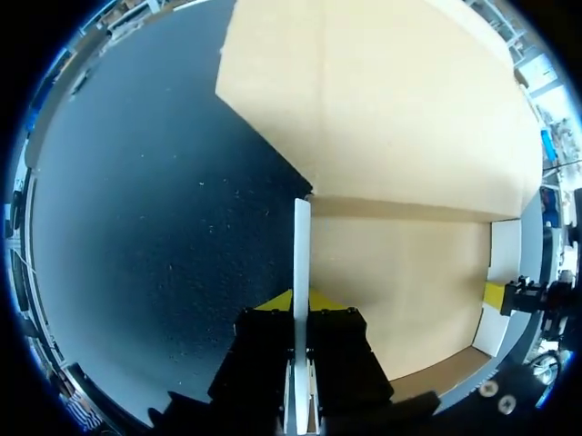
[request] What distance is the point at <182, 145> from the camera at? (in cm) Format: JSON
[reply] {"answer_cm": 10.6}
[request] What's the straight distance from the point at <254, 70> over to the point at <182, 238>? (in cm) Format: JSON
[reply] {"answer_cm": 13.5}
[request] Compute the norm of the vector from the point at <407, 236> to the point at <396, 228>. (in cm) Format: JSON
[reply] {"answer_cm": 1.2}
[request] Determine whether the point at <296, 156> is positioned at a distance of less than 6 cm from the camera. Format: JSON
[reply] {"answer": false}
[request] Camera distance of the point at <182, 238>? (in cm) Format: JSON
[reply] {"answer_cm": 10.2}
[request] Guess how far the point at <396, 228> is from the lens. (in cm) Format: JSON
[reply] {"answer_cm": 11.1}
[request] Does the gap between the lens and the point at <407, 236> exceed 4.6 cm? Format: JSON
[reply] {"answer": true}
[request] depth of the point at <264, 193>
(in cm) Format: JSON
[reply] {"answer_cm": 10.7}
